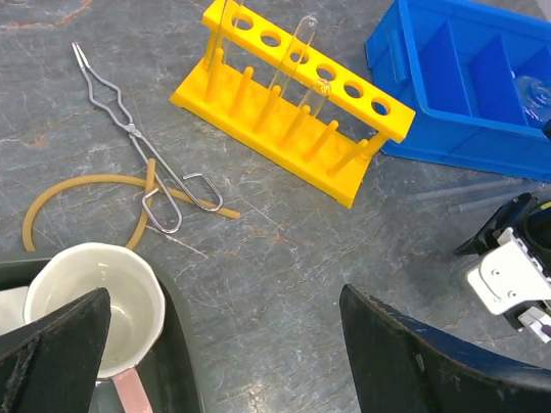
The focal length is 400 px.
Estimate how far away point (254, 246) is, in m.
0.410
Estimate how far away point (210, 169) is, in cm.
42.9
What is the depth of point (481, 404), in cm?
6.6
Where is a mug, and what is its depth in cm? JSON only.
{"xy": [84, 268], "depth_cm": 25.3}
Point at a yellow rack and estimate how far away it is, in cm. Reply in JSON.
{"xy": [281, 130], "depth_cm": 45.2}
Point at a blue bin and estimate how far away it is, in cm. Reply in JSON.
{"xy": [447, 56], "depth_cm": 51.2}
